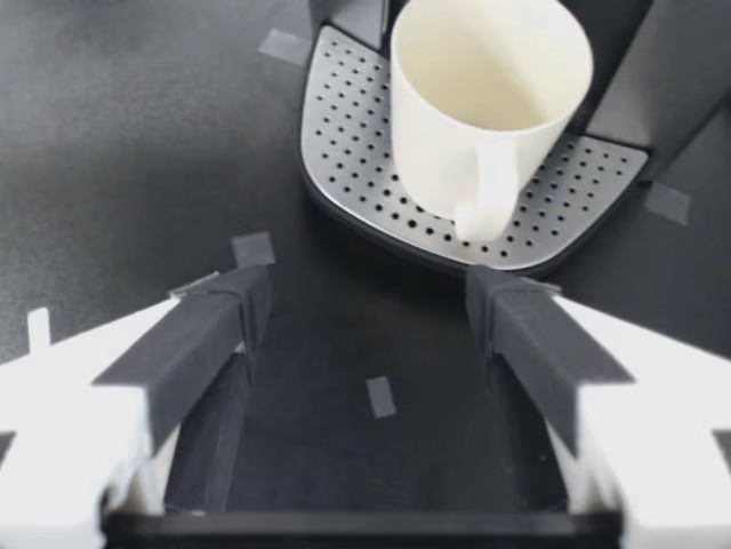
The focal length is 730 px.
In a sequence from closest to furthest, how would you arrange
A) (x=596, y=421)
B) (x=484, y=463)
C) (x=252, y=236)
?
(x=596, y=421) < (x=484, y=463) < (x=252, y=236)

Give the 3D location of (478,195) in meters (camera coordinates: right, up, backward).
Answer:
(0.045, 0.035, -0.282)

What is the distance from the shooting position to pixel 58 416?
2.55 inches

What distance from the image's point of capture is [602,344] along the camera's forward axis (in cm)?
8.0

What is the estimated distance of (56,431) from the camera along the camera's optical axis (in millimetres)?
63

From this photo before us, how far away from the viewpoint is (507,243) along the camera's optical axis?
0.349m

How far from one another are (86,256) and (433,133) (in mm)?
195

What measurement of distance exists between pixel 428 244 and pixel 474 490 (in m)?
0.116

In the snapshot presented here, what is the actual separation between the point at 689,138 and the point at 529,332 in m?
0.321

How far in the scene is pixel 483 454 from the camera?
1.116ft

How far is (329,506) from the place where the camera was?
0.328 meters

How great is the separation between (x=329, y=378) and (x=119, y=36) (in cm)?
24.6

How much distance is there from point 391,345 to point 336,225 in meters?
0.073

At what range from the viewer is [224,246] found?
14.90 inches

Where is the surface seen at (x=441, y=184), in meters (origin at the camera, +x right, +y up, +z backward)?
(0.035, 0.044, -0.320)

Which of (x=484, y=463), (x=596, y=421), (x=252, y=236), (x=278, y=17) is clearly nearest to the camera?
(x=596, y=421)

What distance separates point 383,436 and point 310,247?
10.5 cm

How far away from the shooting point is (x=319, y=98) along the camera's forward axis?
0.382 metres

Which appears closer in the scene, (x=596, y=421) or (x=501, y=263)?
(x=596, y=421)

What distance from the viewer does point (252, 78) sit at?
42.5cm

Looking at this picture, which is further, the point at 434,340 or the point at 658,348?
the point at 434,340

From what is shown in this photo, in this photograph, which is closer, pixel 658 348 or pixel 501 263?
pixel 658 348

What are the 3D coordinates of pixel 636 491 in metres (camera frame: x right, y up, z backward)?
(0.022, -0.016, -0.057)
